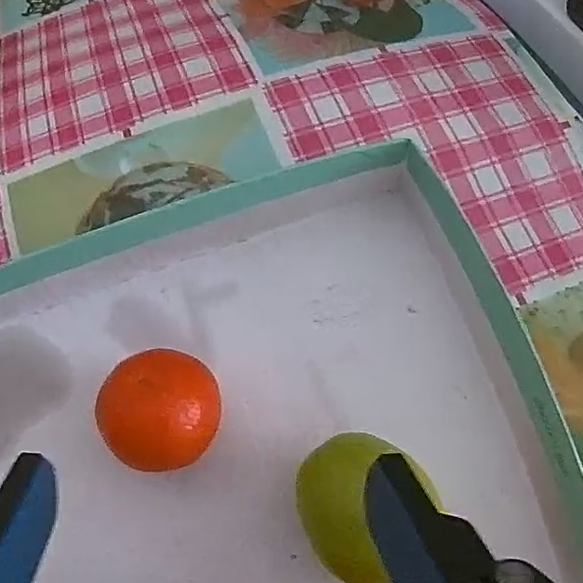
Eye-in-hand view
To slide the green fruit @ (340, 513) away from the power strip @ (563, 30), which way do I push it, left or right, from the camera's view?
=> Left.
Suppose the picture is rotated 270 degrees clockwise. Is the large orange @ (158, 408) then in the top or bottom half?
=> Bottom.
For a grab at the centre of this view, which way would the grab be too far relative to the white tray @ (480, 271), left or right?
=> Left.
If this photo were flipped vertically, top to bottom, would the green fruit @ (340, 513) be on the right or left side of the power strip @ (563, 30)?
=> Left.
